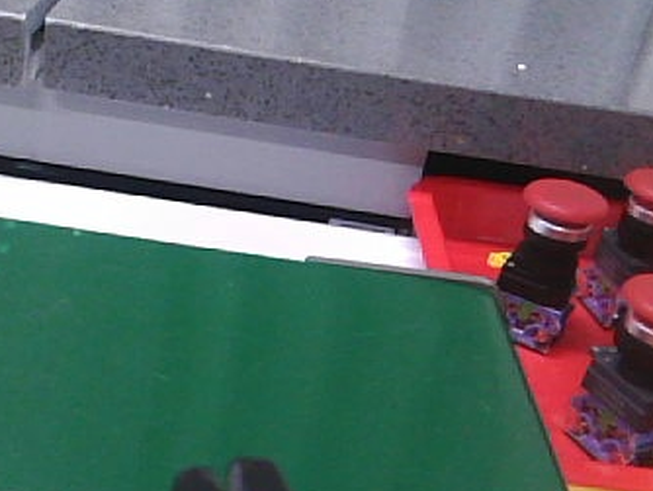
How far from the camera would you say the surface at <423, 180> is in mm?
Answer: 551 millimetres
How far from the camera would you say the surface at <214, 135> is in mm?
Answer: 543 millimetres
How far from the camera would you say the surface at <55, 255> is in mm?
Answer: 343 millimetres
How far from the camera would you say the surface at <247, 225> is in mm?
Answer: 541 millimetres
